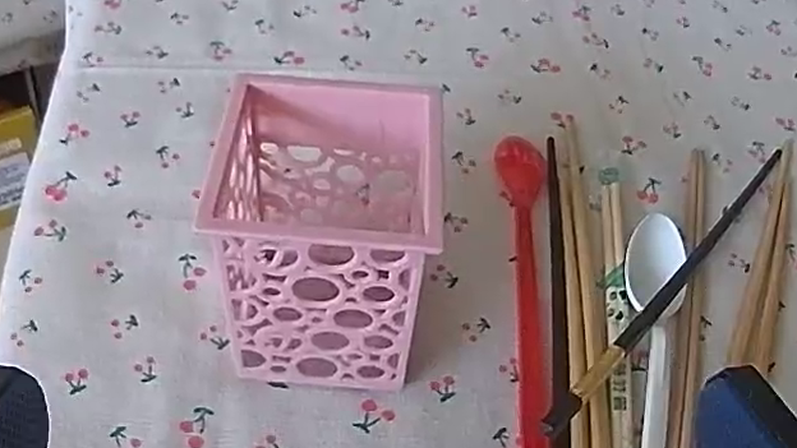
The range from the camera to the long handle at x=658, y=338 is 315 millimeters.
In this photo, of the red spoon and the pink basket, the one closer to the camera is the pink basket.
Along its longest axis, the pink basket measures 119 millimeters.
In reality, the pink basket is 76 millimeters wide.
